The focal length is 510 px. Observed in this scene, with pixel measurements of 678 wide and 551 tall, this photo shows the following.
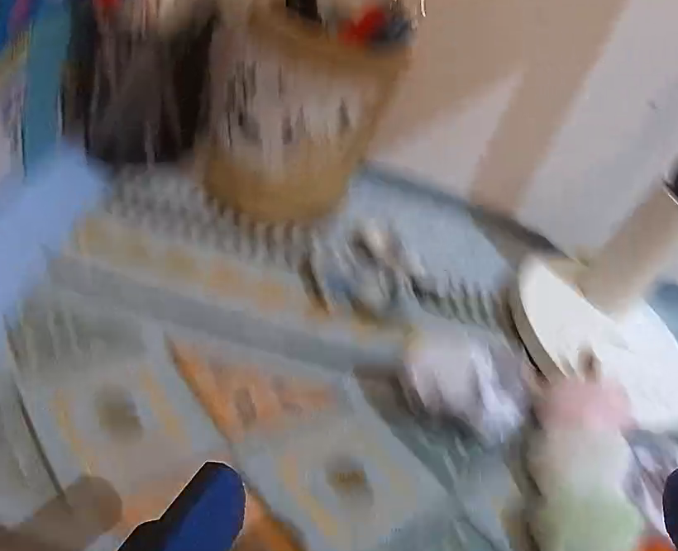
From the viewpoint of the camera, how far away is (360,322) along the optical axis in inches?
10.52

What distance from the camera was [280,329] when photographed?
247mm

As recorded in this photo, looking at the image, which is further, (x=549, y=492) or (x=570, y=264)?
(x=570, y=264)

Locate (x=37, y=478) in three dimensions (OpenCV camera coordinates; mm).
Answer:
(-117, 70, 155)

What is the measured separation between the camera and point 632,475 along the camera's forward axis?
19.7 cm

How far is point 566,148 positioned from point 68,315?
332mm

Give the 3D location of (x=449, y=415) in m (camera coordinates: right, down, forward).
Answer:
(0.048, 0.062, 0.215)

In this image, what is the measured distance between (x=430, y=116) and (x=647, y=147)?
0.165 m

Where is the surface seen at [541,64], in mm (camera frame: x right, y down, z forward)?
(127, -144, 299)

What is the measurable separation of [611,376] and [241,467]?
0.222 meters

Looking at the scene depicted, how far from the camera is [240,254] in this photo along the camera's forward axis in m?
0.277

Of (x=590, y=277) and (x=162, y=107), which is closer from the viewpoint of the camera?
(x=162, y=107)

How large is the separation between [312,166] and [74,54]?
174 millimetres

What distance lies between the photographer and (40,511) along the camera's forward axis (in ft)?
0.483

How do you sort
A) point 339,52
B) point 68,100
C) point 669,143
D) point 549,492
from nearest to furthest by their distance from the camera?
point 549,492 < point 339,52 < point 68,100 < point 669,143

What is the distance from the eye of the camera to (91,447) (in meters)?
0.173

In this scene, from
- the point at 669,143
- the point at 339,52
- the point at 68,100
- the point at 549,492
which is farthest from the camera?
the point at 669,143

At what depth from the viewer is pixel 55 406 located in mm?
179

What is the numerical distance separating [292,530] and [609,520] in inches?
5.28

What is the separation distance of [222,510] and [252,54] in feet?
0.707

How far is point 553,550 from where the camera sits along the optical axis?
6.95 inches

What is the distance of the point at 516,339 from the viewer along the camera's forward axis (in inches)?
11.64
